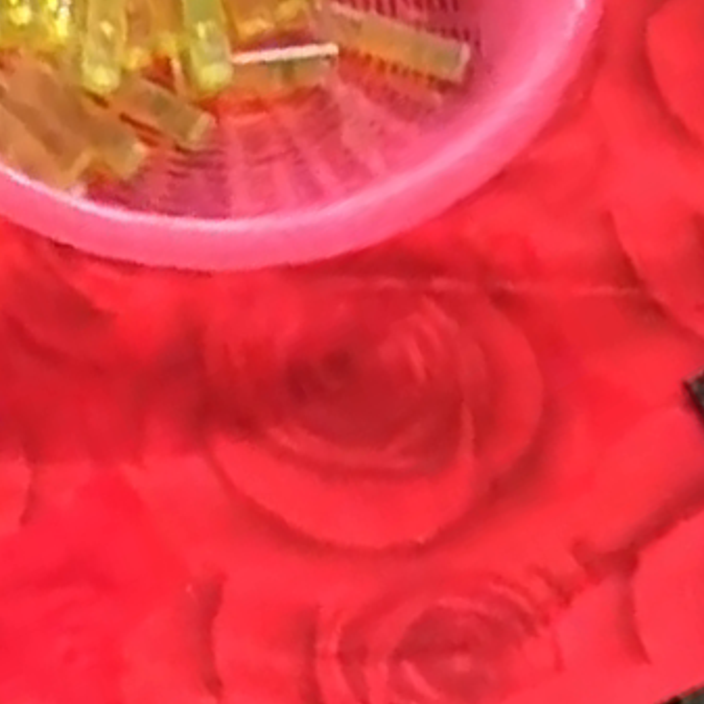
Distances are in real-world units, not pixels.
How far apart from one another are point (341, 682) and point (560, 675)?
4.7 cm

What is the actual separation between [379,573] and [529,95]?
0.357ft

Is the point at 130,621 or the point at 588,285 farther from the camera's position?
the point at 588,285

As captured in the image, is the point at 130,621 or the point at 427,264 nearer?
the point at 130,621

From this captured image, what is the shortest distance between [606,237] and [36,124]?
0.452 ft

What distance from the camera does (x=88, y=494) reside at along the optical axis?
0.31 meters

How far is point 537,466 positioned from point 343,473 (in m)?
0.04

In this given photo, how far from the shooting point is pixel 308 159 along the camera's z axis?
34.5 centimetres

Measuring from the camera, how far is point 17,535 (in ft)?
1.01

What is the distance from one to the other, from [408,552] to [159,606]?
0.186ft

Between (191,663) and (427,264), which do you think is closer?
(191,663)

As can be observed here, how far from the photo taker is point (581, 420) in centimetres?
33.1

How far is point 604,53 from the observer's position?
35.3cm

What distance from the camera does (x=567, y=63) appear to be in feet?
1.00

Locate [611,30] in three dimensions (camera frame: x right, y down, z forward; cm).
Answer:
(6.3, -7.9, 35.4)

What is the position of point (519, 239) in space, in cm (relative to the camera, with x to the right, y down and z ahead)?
(3.9, -2.7, 33.8)

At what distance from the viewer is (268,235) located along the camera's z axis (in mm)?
290

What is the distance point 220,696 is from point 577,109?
0.535 ft

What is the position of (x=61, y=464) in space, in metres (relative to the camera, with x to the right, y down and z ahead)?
(-0.065, 0.026, 0.314)

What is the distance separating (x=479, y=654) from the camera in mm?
313

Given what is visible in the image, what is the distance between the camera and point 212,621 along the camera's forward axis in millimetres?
304
